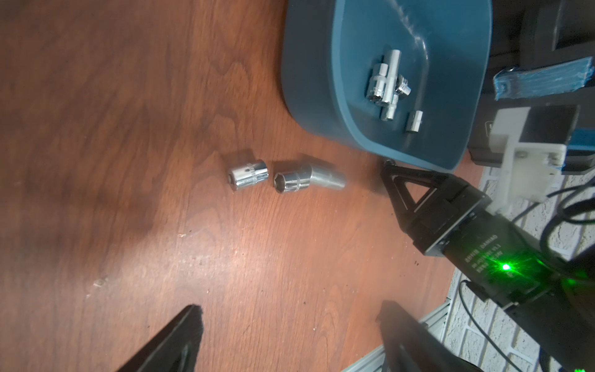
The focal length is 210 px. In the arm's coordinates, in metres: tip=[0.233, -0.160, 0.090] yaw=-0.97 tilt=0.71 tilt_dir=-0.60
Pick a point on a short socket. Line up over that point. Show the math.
Short socket: pixel (244, 176)
Going straight down, the gripper lands at: (227, 240)
Offset right in the image ≈ 0.009 m
Offset up in the image ≈ 0.047 m
Image right, in the arm's axes = (cos(yaw), sin(yaw)) = (cos(-0.97), sin(-0.97)) = (0.565, -0.825)
Image up, in the arm's axes = (-sin(yaw), cos(yaw)) = (0.825, 0.565)
Move = offset right × image right + offset up × image up = 0.009 × (0.565, -0.825) + 0.047 × (0.825, 0.565) = (0.044, 0.019) m
New position = tip + move = (0.233, -0.160) + (0.044, 0.019) = (0.277, -0.141) m
Length of the move = √(0.044² + 0.019²) = 0.048 m
Lined up before the move (within 0.02 m)? 0.048 ≥ 0.02, so no
